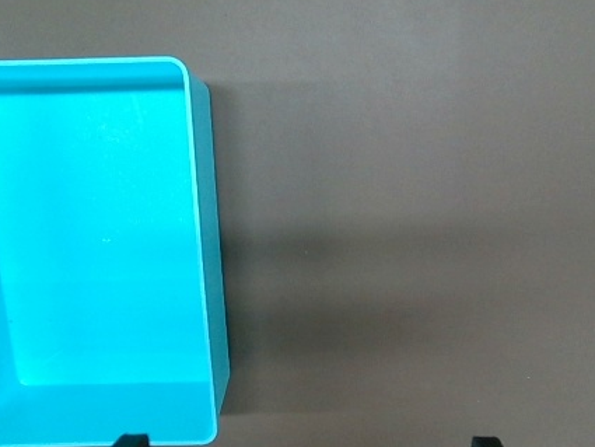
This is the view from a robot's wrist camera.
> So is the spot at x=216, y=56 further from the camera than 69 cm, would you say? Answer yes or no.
No.
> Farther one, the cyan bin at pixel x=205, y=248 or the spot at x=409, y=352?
The spot at x=409, y=352.
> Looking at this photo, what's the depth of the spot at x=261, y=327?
55.3 cm.
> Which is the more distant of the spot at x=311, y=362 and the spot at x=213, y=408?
The spot at x=311, y=362.
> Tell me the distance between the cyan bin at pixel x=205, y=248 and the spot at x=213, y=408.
13.7 cm.
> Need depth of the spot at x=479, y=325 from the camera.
53.6 cm.
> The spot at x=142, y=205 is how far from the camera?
53.8 cm.
